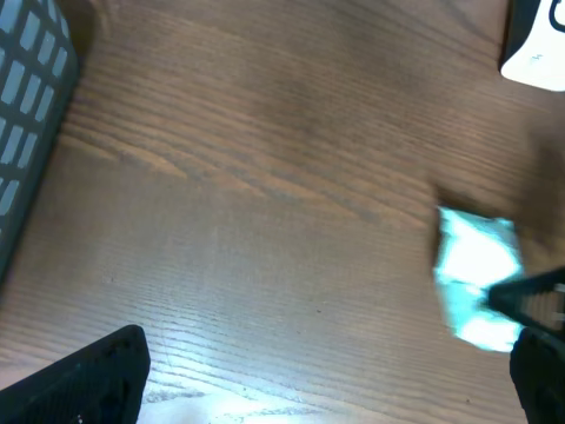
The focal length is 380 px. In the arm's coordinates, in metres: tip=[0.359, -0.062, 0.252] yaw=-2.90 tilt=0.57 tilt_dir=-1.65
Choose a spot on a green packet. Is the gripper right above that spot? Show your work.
Green packet: at (478, 254)
Going straight down, the gripper lands at: (268, 272)
Gap right in the picture ≈ 0.183 m
Gap up in the picture ≈ 0.018 m
Picture right, in the arm's axes = (cos(yaw), sin(yaw)) = (cos(-2.90), sin(-2.90)) = (-0.971, -0.239)
Picture up, in the arm's axes = (-sin(yaw), cos(yaw)) = (0.239, -0.971)
Move = gap right × picture right + gap up × picture up = 0.183 × (-0.971, -0.239) + 0.018 × (0.239, -0.971) = (-0.173, -0.061) m
Target = tip + move = (0.359, -0.062) + (-0.173, -0.061) = (0.186, -0.123) m
Length of the move = √((-0.173)² + (-0.061)²) = 0.183 m
Lined up (within 0.02 m)? 0.183 ≥ 0.02, so no
